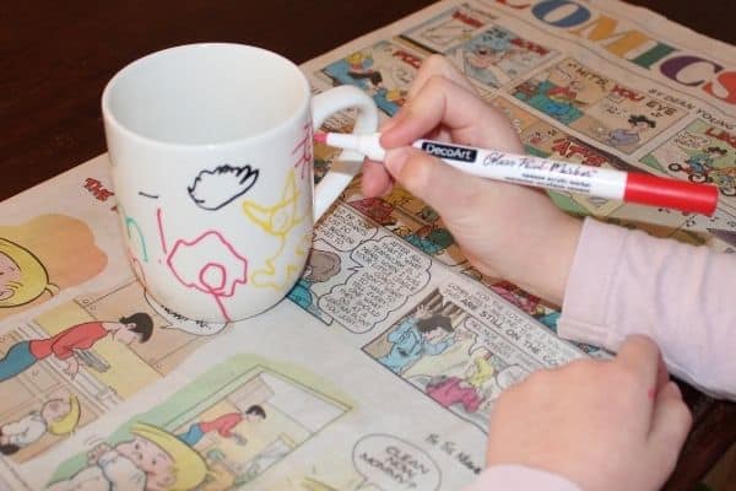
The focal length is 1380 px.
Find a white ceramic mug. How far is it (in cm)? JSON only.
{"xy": [220, 173], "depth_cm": 48.2}
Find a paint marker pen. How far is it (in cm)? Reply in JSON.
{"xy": [550, 173], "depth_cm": 49.7}
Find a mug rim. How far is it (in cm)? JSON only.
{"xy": [210, 145], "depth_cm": 47.6}
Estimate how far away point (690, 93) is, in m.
0.66
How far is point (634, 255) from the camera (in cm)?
52.5
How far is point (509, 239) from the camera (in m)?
0.53
